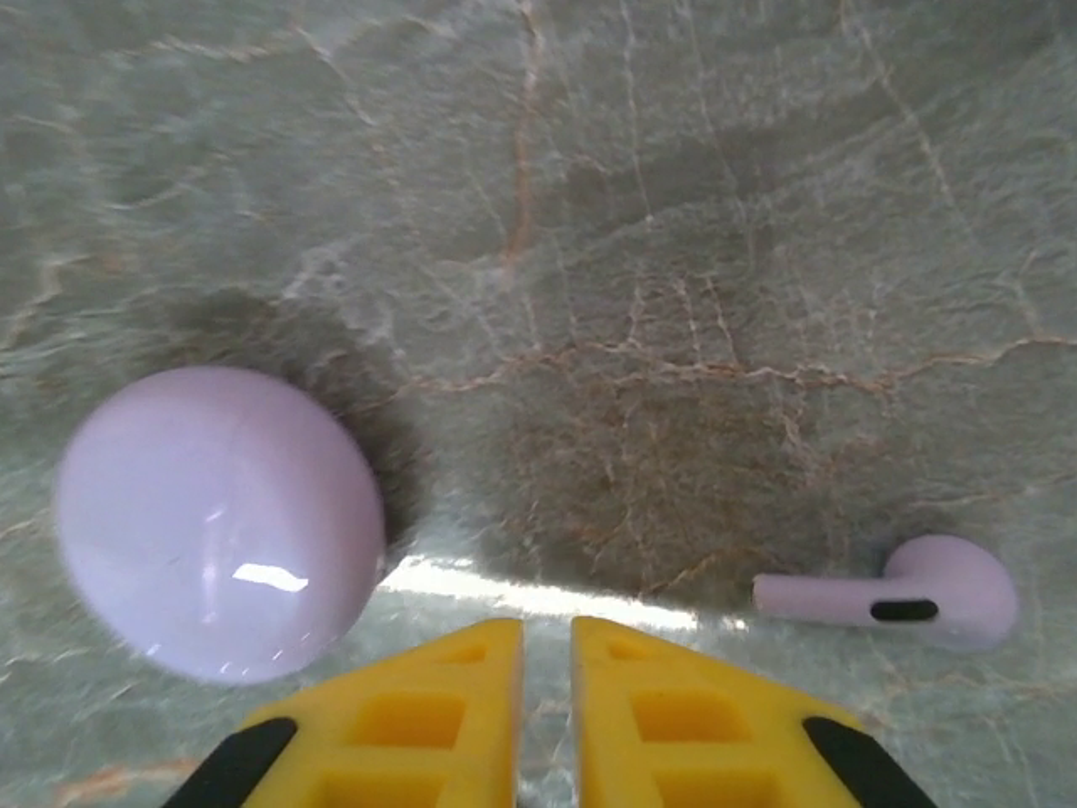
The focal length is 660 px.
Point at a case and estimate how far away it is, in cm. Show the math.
Location: (219, 519)
Opposite edges: (103, 405), (336, 638)
Size in the image = sqrt((336 - 103)^2 + (638 - 405)^2) = 330 px
Physical size: about 4.7 cm
Depth = focal length * physical size / size in the image = 660 * 4.7 / 330 = 9.4 cm
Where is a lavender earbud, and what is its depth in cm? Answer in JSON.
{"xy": [901, 598], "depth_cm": 8.4}
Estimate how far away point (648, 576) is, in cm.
10.3
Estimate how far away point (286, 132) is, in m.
0.095
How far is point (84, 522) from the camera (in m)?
0.094
